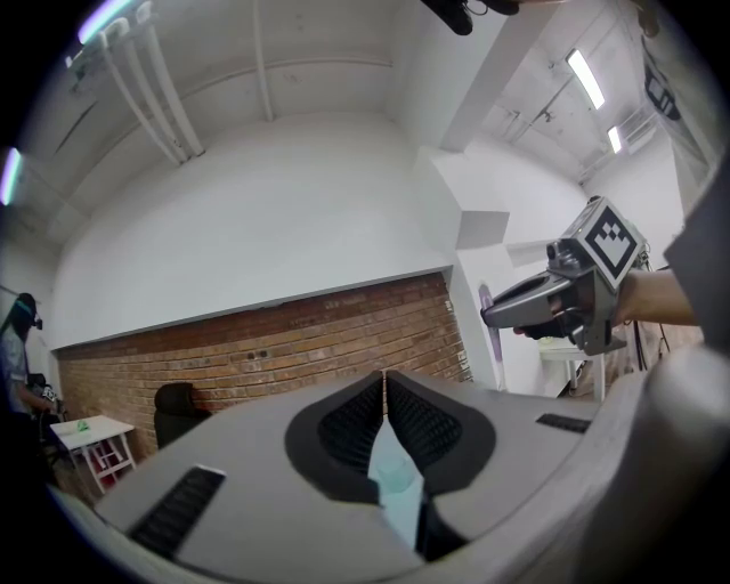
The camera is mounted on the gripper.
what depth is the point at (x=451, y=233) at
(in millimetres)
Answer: 829
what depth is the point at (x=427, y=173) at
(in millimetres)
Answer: 863
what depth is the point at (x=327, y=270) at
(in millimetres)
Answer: 753
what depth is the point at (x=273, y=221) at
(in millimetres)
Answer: 771
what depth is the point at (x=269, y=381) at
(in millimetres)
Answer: 705
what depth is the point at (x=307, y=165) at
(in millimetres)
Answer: 898
